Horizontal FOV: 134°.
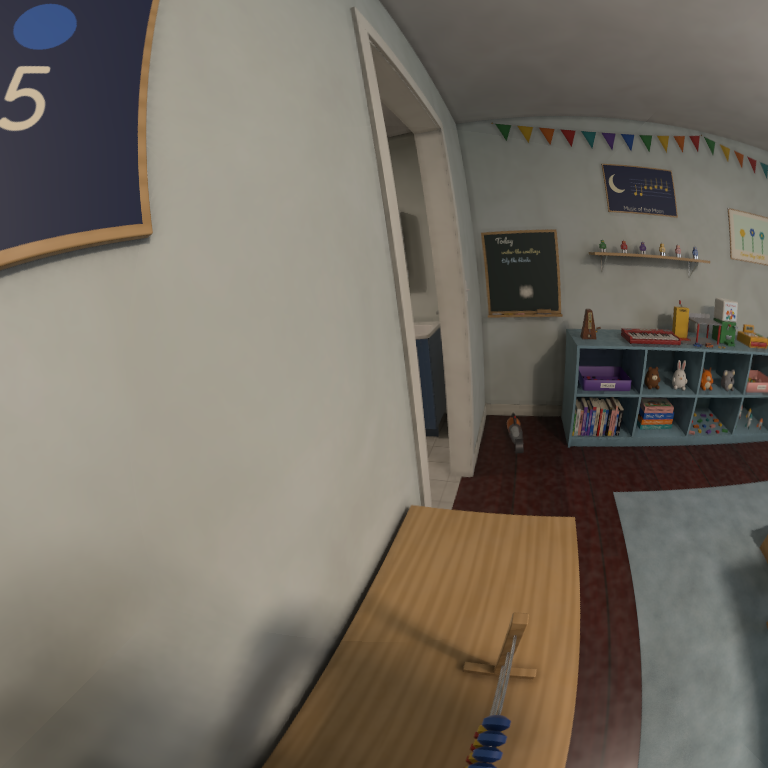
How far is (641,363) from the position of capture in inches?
67.71

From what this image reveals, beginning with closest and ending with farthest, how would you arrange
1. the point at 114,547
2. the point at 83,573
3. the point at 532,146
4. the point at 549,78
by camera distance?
1. the point at 83,573
2. the point at 114,547
3. the point at 549,78
4. the point at 532,146

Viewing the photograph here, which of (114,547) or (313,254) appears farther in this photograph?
(313,254)

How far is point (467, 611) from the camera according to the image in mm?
495

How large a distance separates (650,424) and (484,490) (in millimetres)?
1425

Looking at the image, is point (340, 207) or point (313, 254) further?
point (340, 207)

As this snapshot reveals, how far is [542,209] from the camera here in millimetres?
1978

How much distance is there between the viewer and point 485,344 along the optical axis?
2.55 m

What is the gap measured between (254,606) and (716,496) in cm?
241.1

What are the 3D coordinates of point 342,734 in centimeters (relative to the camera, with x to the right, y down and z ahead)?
(-6.3, 53.3, 29.0)

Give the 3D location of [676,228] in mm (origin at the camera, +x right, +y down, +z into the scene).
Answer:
(2210, -1175, 1575)

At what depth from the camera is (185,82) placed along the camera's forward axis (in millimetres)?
189

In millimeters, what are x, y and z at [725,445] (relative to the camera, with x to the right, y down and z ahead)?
(2658, 479, 1525)

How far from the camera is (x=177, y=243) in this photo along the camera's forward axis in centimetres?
23.6

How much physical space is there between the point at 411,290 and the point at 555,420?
161.5 cm

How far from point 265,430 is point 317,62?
2.081 ft

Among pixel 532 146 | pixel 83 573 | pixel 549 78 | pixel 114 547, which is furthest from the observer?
pixel 532 146

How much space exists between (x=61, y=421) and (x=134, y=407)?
0.07 metres

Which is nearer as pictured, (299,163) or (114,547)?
(114,547)

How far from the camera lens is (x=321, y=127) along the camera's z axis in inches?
16.64

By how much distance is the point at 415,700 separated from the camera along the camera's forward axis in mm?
343

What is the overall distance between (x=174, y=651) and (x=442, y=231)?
1.75 meters

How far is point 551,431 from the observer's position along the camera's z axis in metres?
2.33
